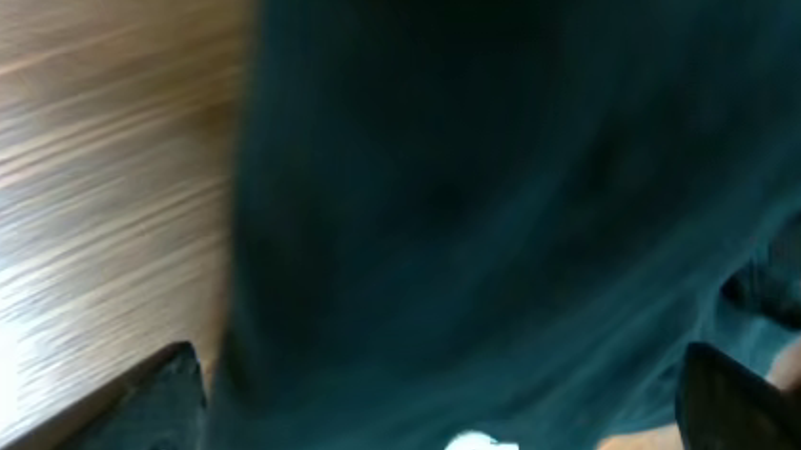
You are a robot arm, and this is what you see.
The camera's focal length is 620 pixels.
How far does the arm still need to advance before the fingertips are even with the dark fabric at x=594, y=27 in cm?
Answer:
7.1 cm in the pointing direction.
In the wrist-mounted camera's picture, how far above or below the tool's aim does the dark fabric appear in cm?
Answer:
About 3.5 cm up.
how far left or right do the fingers have to go to be in line with the dark fabric
In cm, please.
Answer:
Around 3.5 cm right.
